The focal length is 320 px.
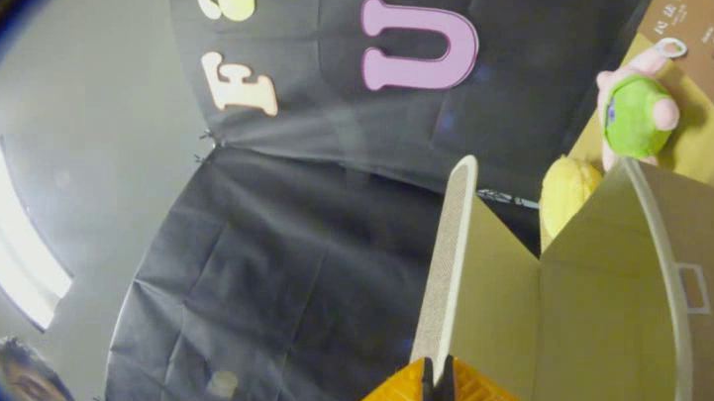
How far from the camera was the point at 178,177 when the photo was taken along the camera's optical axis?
1482mm

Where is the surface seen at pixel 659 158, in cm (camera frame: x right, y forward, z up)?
(41.3, 30.8, 8.6)

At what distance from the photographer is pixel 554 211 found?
482mm

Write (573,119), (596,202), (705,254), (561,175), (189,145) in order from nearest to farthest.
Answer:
(705,254)
(596,202)
(561,175)
(573,119)
(189,145)

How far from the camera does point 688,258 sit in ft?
0.36

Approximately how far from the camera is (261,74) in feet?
3.44

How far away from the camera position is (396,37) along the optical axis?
747mm

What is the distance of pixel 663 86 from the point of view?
288mm

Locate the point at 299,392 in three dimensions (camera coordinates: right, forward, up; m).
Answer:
(-0.187, 0.706, -0.558)

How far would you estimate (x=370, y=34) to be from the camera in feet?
2.52

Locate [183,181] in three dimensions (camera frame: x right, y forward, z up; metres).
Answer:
(-0.903, 1.501, 0.131)

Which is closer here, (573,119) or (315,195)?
(573,119)

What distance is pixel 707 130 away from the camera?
0.665 feet

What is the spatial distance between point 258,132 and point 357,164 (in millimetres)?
474

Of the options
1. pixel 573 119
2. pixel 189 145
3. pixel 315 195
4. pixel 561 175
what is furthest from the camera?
pixel 189 145

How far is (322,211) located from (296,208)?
0.10 m

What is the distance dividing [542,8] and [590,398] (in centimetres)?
80.8

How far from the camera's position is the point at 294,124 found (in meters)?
1.19

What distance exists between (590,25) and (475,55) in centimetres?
30.0

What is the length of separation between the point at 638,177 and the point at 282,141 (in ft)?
4.16

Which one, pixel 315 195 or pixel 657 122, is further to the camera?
pixel 315 195

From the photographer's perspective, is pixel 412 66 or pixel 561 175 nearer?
pixel 561 175

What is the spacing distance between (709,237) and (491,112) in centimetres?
76.3
